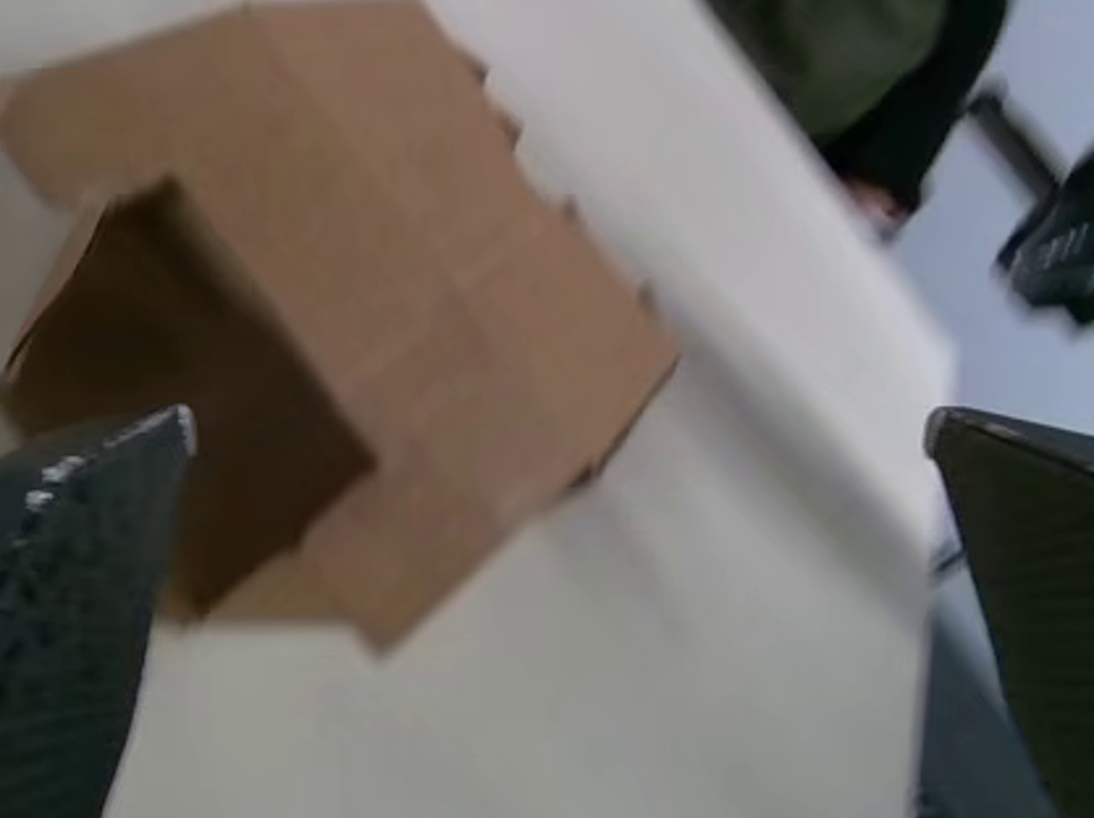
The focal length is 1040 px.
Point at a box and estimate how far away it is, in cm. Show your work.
Pixel: (313, 255)
Opposite edges: (87, 59), (500, 541)
Span in pixels = √((500 - 87)² + (541 - 59)²) = 635 px
Real span ≈ 10.1 cm
Distance from the camera = focal length · real span / span in pixels = 1040 · 10.1 / 635 = 16.5 cm
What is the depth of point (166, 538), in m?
0.095
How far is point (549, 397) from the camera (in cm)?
18.9
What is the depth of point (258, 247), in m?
0.164
